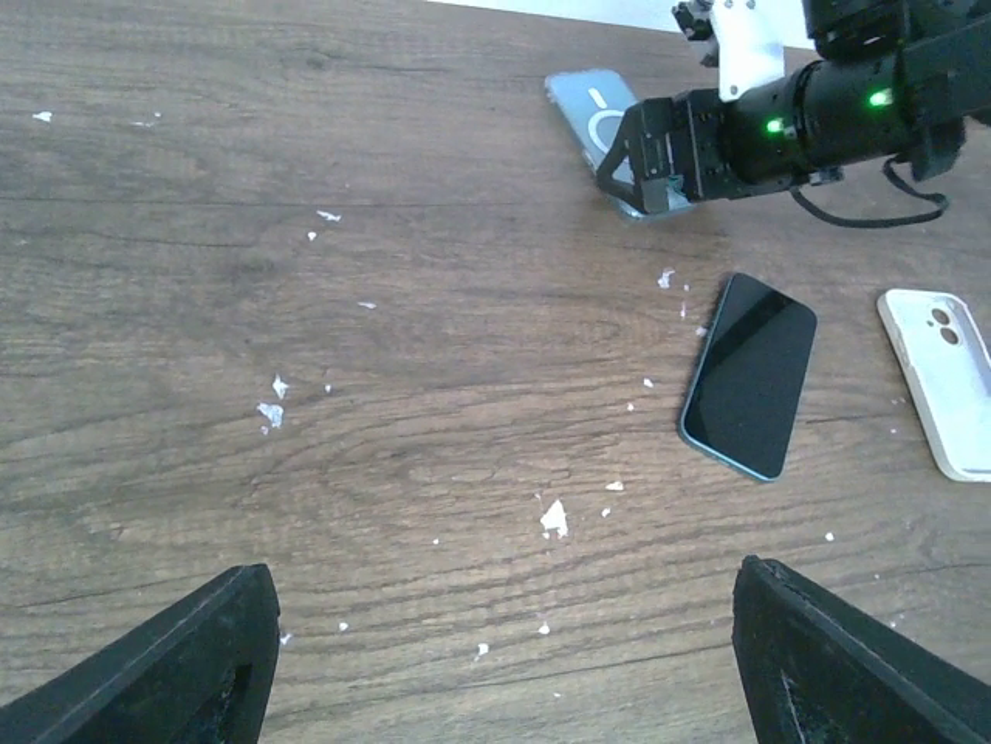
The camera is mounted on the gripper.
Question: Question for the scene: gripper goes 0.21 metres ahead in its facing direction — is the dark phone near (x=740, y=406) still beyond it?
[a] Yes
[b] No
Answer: a

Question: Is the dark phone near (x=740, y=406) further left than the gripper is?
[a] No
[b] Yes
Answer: a

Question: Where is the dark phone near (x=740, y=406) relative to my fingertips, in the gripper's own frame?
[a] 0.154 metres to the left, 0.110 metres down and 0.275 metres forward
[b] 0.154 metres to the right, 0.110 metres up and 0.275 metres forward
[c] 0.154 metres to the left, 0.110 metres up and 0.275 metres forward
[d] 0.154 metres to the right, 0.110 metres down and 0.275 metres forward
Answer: d

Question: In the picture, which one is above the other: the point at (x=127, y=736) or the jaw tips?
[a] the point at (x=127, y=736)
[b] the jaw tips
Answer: b

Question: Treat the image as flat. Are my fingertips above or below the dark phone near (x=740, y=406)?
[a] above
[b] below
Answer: b

